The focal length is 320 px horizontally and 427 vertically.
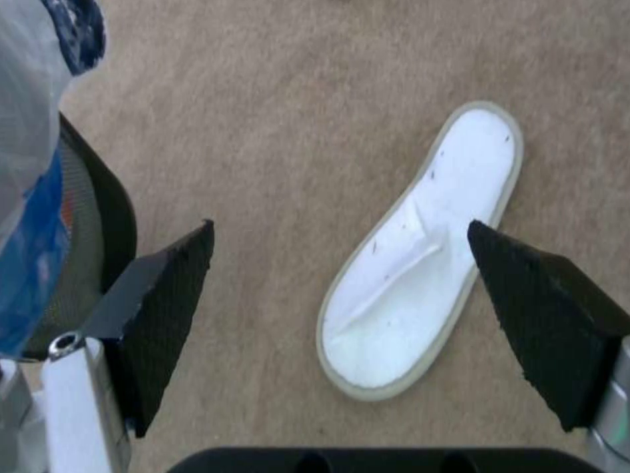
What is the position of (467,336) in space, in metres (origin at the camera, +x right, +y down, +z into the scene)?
(0.141, 0.069, 0.298)

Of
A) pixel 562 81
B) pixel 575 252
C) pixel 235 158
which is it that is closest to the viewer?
pixel 575 252

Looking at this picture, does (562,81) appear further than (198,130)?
No

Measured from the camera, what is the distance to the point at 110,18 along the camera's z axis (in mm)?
722

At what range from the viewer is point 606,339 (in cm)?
6.9

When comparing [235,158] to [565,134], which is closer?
[565,134]

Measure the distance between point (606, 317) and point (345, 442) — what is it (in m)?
0.26

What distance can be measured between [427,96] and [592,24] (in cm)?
18.2

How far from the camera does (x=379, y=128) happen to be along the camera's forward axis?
40.2cm

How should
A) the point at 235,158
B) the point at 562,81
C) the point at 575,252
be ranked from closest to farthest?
1. the point at 575,252
2. the point at 562,81
3. the point at 235,158

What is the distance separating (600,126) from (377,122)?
0.23m

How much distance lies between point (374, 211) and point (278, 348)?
0.16 meters

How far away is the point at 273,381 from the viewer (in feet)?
1.11

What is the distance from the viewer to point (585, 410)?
0.07 m

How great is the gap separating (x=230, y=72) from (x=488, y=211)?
42.0 centimetres

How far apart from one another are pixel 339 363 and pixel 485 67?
311 millimetres

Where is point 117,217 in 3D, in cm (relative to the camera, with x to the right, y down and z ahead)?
(-20.8, -1.5, 33.9)

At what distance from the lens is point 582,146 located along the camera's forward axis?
0.32 m

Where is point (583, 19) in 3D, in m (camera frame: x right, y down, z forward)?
(0.304, -0.184, 0.362)

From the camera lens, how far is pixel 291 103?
464mm

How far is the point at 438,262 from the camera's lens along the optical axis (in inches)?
11.99

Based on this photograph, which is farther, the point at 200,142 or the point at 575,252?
the point at 200,142

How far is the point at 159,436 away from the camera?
1.168ft
